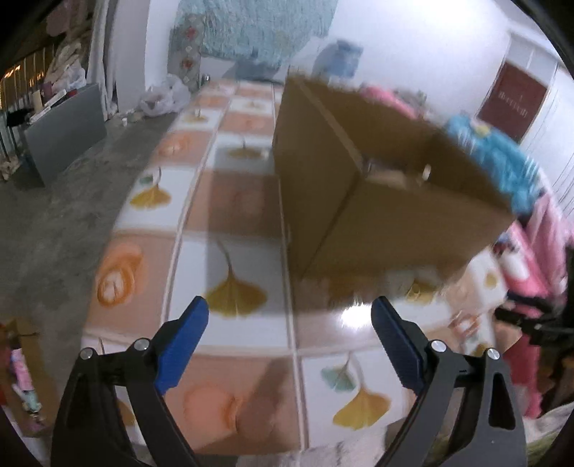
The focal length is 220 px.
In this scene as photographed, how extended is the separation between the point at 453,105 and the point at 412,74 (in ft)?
2.42

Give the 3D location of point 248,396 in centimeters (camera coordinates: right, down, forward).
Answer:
(-2.7, 10.6, 12.5)

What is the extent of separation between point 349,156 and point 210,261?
0.14 meters

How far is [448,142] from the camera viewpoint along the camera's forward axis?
0.29 metres

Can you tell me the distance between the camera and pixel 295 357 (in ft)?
0.49

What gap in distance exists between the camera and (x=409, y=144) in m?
0.32

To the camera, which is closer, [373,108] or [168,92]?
[373,108]

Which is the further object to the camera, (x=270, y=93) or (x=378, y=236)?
(x=270, y=93)

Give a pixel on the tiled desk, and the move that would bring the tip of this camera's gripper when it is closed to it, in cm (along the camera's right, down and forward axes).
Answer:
(229, 201), offset (-6.0, -7.8, 9.3)

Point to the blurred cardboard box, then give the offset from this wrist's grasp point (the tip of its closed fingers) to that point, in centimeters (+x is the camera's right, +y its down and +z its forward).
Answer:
(334,201), offset (2.9, -6.0, -0.1)

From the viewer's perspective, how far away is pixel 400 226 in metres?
0.14

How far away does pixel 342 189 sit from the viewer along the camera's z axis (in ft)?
0.40

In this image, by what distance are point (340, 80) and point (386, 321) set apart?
2.11 m

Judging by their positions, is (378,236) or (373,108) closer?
(378,236)

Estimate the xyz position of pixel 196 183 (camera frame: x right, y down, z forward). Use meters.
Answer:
(-0.102, -0.066, 0.227)

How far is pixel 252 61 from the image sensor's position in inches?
56.82

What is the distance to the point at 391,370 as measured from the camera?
0.15 meters

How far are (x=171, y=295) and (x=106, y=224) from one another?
0.82 metres

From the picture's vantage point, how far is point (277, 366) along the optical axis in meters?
0.14
